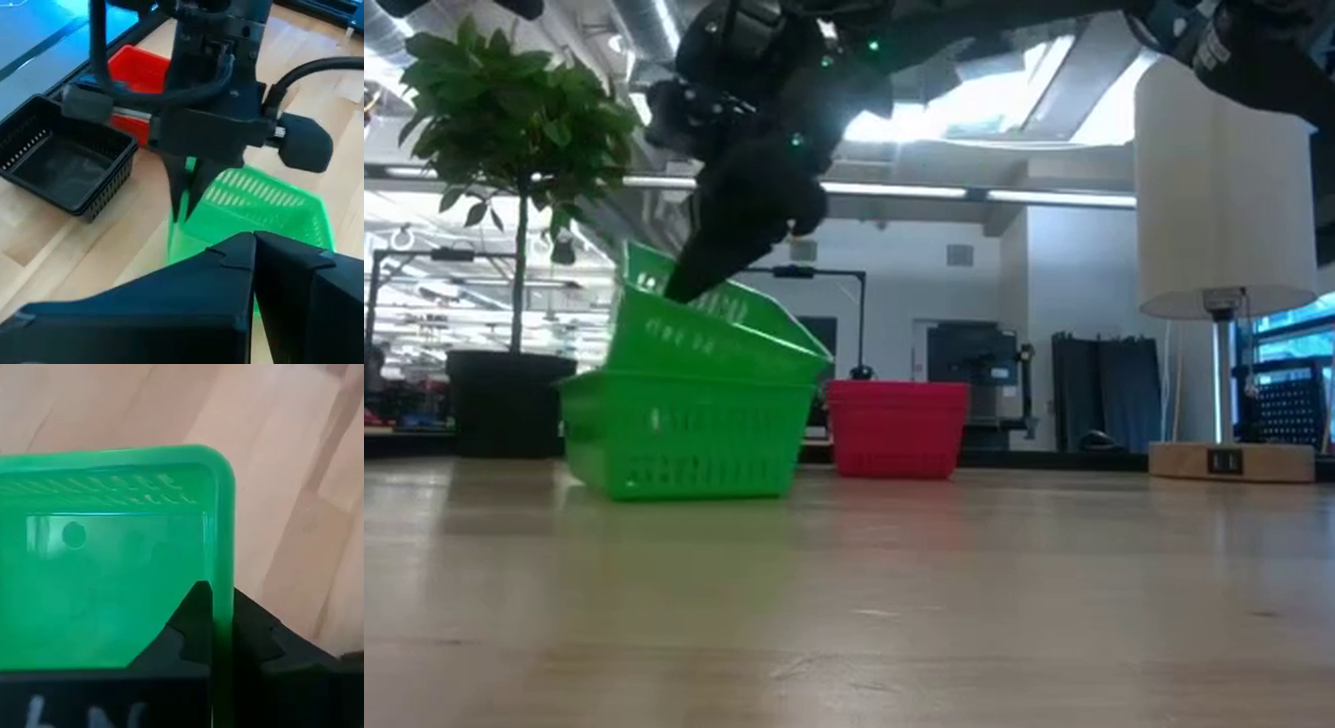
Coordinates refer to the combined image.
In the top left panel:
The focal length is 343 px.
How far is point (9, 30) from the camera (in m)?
1.903
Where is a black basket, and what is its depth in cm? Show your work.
Position in the image: (55, 170)
Endpoints: (1, 122), (120, 185)
Apparent span = √((120 - 1)² + (185 - 122)²) = 135 px
Physical span ≈ 15.6 cm
Depth = focal length × physical span / apparent span = 343 × 15.6 / 135 = 39.6 cm
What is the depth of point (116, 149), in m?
0.409
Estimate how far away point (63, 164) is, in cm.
41.7
